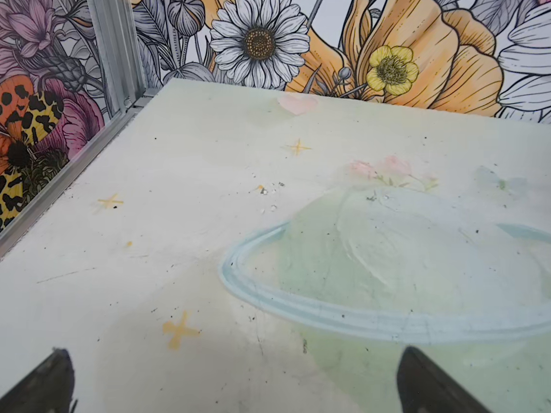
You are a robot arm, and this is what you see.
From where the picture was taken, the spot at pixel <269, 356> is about 20.6cm away.
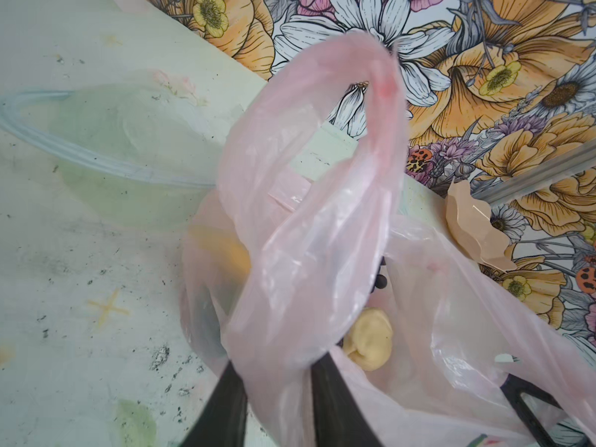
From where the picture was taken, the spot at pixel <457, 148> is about 64.5cm away.
